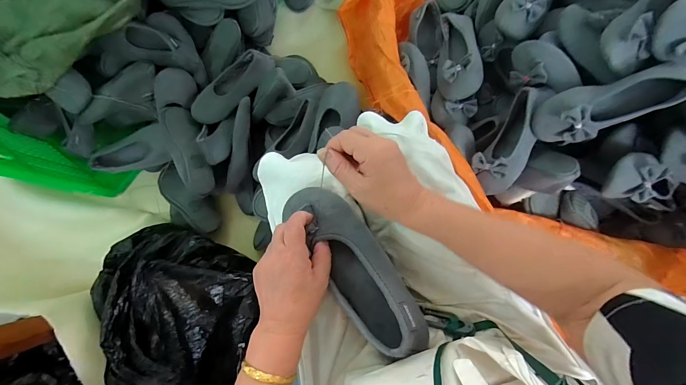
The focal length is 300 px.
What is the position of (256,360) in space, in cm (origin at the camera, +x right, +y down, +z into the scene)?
(-8.9, 17.3, 31.1)

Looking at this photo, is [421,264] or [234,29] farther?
[234,29]

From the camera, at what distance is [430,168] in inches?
15.88

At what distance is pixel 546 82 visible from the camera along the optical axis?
23.52 inches

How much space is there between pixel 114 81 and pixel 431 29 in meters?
0.840

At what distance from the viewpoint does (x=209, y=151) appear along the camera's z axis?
0.722 meters

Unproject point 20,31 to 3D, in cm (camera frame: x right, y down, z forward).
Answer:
(-75.2, -37.6, 70.7)

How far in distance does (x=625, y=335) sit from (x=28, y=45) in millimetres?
1148

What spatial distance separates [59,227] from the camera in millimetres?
855

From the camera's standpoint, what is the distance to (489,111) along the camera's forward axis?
0.720 m

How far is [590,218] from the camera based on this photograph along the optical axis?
2.191 ft

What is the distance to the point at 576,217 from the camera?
65.2 cm

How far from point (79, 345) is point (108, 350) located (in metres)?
0.172

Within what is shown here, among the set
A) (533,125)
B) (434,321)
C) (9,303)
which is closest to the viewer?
(434,321)

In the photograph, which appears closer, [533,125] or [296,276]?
[296,276]

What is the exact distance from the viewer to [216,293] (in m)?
0.625

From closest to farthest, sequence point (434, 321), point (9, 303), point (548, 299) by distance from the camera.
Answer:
point (548, 299) < point (434, 321) < point (9, 303)

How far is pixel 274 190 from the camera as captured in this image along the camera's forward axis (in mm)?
456

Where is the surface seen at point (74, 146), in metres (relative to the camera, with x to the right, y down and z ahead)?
(-0.727, -0.124, 0.823)

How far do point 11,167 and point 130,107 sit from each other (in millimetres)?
264

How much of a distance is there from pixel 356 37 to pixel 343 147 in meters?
0.687

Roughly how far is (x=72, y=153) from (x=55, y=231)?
0.743ft

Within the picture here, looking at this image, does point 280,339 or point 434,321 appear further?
point 434,321
